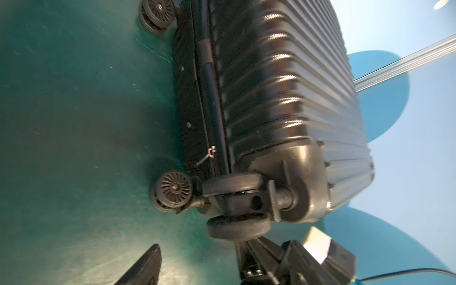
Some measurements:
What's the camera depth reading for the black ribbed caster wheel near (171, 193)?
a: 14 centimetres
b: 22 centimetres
b
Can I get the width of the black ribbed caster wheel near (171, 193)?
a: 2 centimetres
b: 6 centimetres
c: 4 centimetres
b
